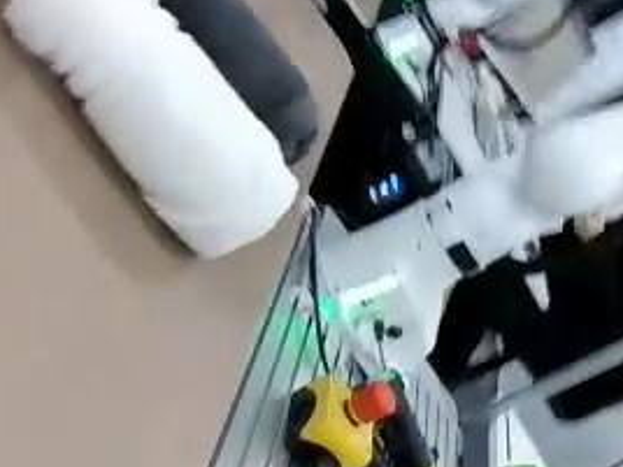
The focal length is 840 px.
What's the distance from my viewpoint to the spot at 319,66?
Close to 1.004 metres.
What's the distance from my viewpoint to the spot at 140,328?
Close to 0.452 metres.
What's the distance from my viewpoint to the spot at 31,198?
Close to 0.422 metres.
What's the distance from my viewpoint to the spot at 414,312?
Close to 1.058 metres.
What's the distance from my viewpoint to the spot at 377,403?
Close to 0.811 metres.
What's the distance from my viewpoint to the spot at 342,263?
Close to 1.075 metres.
